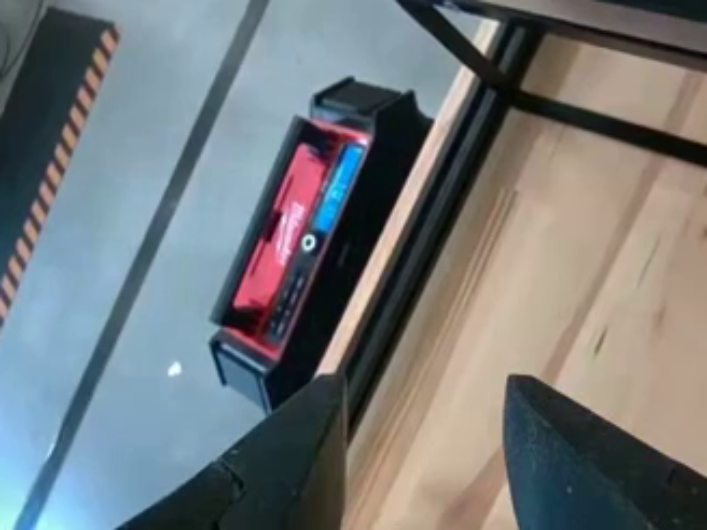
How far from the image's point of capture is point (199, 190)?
6.089 feet

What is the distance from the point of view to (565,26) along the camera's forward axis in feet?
0.761

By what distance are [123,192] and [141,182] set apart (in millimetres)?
75

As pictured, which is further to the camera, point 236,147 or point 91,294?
point 91,294

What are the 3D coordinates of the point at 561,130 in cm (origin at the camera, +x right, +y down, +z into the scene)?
(11.7, -7.6, 39.3)

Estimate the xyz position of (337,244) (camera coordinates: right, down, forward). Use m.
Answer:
(-0.024, -0.030, 1.064)

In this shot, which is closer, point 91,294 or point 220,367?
point 220,367

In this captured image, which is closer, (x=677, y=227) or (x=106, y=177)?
(x=677, y=227)

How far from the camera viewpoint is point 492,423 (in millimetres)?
376

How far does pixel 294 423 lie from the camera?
3.34 inches

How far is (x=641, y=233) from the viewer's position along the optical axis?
0.355 metres

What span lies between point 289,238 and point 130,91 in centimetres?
129.2

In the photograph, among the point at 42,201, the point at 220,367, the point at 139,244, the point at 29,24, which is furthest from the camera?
the point at 29,24

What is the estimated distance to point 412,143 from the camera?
1.101m

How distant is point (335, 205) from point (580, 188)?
70.1cm

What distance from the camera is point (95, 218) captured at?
2084 millimetres

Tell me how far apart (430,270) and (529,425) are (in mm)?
328

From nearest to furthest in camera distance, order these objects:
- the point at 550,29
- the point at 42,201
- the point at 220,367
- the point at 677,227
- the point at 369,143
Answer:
the point at 550,29
the point at 677,227
the point at 369,143
the point at 220,367
the point at 42,201

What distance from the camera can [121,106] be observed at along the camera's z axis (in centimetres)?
214.8

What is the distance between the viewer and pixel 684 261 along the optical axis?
0.340 metres

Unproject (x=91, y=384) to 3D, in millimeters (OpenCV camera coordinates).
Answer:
(-720, 330, 1926)

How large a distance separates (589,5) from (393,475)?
28.0 centimetres

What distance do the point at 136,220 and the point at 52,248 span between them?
1.272 ft
